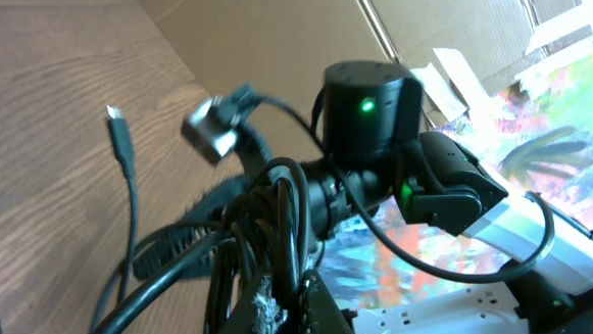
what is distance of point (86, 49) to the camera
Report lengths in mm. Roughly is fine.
522
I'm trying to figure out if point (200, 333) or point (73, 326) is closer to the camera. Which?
point (73, 326)
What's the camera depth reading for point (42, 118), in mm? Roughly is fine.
389
